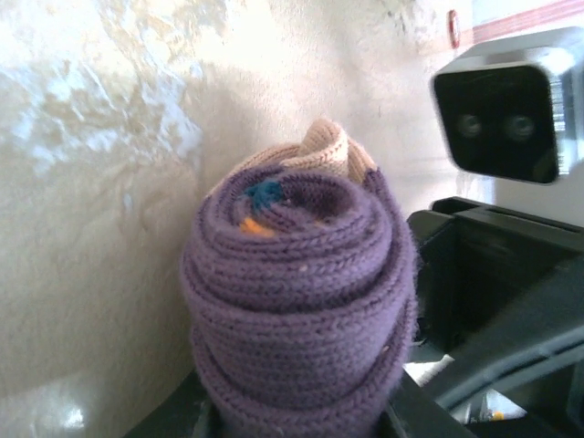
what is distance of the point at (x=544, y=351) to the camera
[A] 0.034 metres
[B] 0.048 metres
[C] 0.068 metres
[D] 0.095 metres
D
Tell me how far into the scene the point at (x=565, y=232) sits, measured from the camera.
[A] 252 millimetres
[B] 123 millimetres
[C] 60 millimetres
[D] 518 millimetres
B
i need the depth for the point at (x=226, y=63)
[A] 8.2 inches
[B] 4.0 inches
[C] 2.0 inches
B
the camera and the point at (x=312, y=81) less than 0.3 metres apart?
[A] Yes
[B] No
A
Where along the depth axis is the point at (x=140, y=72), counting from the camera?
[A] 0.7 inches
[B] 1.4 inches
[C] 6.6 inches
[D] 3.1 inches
D
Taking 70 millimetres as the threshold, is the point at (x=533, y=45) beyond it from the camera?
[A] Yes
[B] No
A
